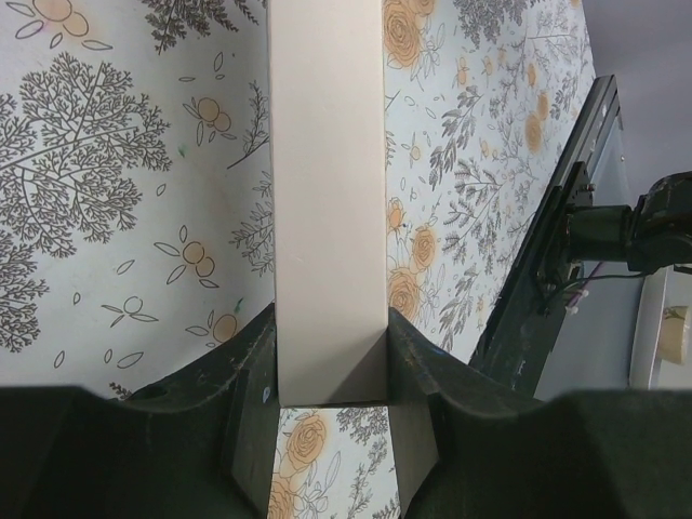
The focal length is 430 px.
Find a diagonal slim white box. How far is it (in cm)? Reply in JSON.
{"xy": [325, 42], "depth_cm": 11.5}
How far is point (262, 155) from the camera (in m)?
0.199
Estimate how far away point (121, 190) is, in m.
0.156
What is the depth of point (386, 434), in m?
0.274
